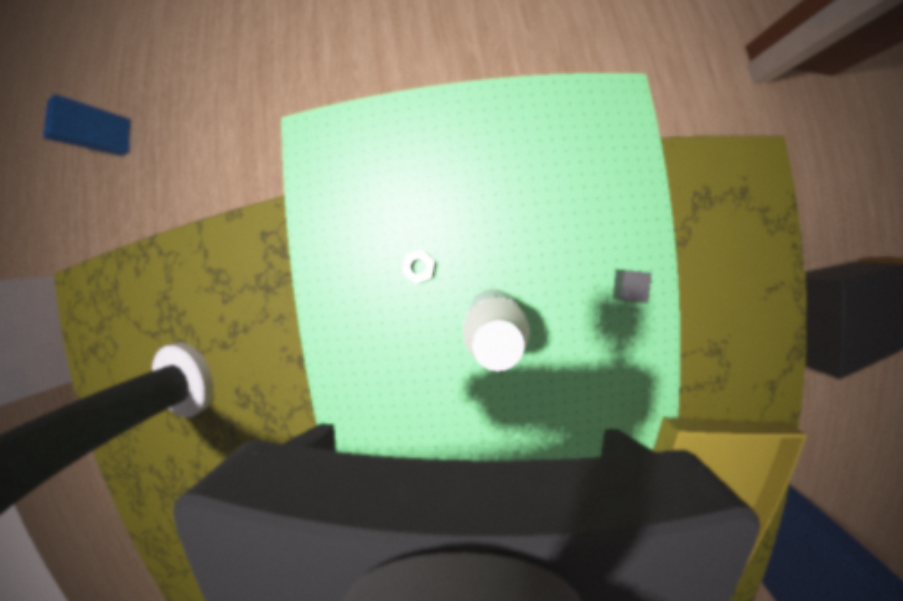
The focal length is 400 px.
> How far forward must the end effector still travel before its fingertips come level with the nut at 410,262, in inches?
approx. 8.6 in
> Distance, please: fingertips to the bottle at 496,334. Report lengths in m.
approx. 0.095 m
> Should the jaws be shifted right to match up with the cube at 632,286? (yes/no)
yes
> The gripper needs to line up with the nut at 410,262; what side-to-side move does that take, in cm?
left 5.6 cm
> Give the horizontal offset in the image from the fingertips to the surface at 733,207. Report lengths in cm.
right 28.1 cm
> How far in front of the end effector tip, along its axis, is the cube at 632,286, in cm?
approx. 19.8 cm
